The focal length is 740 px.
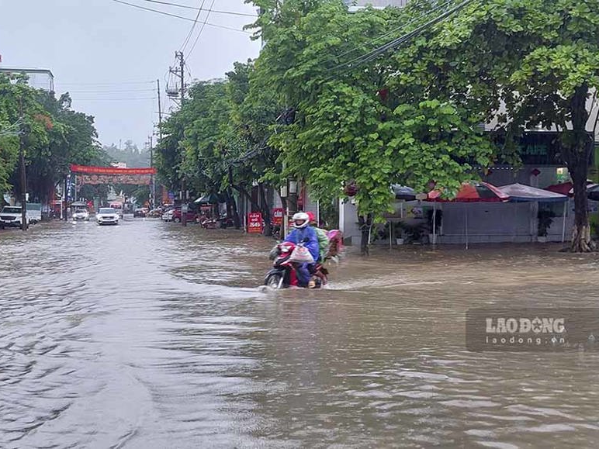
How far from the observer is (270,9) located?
2269 cm

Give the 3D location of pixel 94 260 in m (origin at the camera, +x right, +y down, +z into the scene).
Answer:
(-5.97, 1.06, 21.72)

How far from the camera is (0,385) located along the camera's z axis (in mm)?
7141

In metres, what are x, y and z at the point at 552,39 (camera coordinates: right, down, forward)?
(6.59, -4.81, 18.99)

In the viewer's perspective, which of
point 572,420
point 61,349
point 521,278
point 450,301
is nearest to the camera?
point 572,420

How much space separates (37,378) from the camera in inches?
292

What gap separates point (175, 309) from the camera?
11917mm

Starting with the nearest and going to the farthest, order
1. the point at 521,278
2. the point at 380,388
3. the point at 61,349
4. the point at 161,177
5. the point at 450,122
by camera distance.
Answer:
the point at 380,388 < the point at 61,349 < the point at 521,278 < the point at 450,122 < the point at 161,177

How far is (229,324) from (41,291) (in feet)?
19.4

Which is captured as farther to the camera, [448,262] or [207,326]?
[448,262]

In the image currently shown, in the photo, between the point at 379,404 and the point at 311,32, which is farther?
the point at 311,32

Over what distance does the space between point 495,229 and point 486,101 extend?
9.08 m

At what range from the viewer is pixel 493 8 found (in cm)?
1905

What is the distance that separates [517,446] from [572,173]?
20.0m

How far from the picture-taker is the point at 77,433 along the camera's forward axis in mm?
5596

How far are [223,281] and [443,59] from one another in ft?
30.4

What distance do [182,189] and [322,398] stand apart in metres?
60.0

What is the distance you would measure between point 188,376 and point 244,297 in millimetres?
5989

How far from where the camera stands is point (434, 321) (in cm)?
1054

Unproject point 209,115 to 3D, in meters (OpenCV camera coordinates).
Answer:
(-5.12, -6.27, 42.50)

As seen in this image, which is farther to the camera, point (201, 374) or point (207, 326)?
point (207, 326)

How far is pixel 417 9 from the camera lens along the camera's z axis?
2280cm

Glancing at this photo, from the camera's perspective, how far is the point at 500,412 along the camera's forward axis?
234 inches
